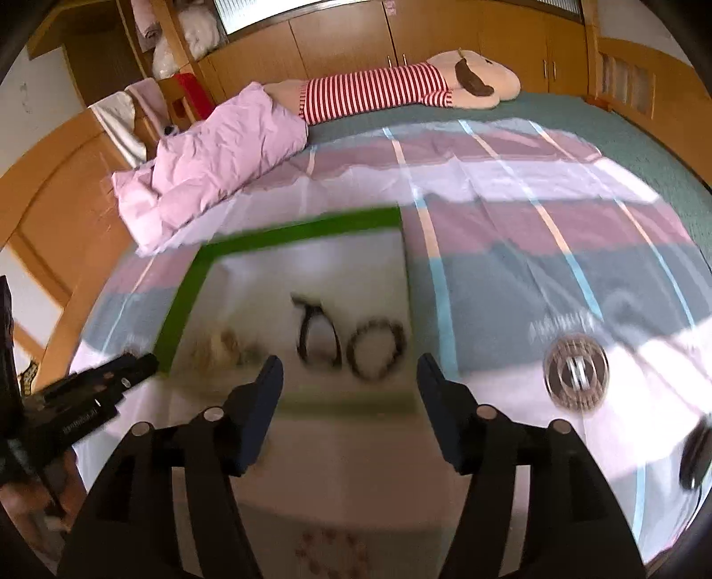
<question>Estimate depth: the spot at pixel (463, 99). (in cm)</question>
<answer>66.5 cm.</answer>
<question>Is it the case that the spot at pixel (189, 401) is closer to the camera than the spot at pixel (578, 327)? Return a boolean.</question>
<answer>False</answer>
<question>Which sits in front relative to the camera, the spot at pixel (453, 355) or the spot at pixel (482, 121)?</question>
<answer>The spot at pixel (453, 355).</answer>
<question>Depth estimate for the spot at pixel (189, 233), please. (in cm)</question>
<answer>53.9 cm.</answer>
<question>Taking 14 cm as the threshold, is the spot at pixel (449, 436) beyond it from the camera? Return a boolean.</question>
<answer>False</answer>
